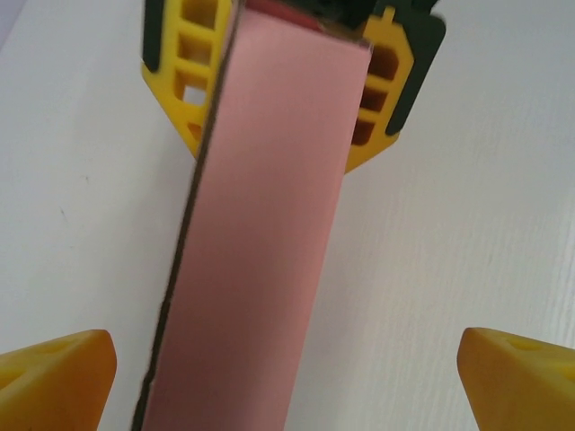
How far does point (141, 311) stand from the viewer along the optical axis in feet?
0.909

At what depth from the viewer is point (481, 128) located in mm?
234

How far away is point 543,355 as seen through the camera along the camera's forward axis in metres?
0.074

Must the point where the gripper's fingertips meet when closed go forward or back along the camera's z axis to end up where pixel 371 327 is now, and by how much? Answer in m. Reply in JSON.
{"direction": "forward", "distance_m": 0.129}

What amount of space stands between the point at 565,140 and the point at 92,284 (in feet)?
1.197

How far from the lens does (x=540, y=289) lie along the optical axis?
7.84 inches

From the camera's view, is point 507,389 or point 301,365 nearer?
point 507,389

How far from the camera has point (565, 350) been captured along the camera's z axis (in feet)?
0.249

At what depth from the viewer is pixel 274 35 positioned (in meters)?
0.083

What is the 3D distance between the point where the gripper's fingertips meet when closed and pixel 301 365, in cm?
14.9

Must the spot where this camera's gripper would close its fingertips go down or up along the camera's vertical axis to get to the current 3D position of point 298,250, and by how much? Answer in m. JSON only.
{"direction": "up", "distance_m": 0.026}

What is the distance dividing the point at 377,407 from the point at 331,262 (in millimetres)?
92

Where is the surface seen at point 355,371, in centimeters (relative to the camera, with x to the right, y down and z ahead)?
(4.4, 9.7, 21.8)

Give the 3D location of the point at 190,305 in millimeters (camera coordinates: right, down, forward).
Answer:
(-22, 21, 83)

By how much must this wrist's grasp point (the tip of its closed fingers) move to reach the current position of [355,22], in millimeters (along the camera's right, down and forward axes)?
(19, -90, 8)

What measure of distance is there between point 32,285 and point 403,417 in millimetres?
327

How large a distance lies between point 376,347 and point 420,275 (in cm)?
5.3

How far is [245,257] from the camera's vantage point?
8.6 cm

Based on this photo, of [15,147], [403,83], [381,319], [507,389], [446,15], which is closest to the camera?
[507,389]

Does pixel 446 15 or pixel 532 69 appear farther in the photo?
pixel 446 15

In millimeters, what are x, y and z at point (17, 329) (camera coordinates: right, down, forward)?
(-238, 102, 312)

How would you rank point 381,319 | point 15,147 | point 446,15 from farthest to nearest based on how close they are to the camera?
point 15,147 > point 446,15 > point 381,319

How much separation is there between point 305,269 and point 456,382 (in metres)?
0.166

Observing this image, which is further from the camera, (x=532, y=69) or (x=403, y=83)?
(x=532, y=69)

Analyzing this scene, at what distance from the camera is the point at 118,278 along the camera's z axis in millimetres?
293

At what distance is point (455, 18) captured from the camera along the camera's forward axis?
0.859 ft

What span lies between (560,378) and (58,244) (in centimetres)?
36.7
